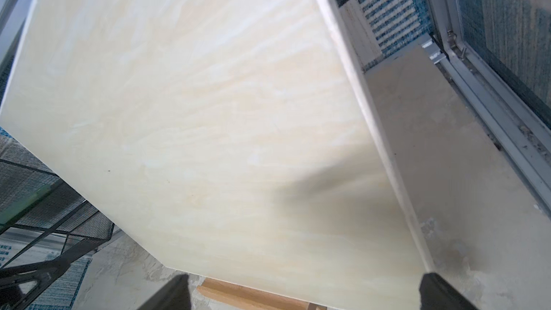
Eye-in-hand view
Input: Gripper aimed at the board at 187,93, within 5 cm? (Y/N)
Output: N
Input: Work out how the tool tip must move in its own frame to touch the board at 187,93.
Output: 6.5 cm to the left, 5.5 cm up, 6.7 cm forward
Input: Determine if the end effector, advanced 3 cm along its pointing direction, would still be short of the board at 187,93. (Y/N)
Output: Y
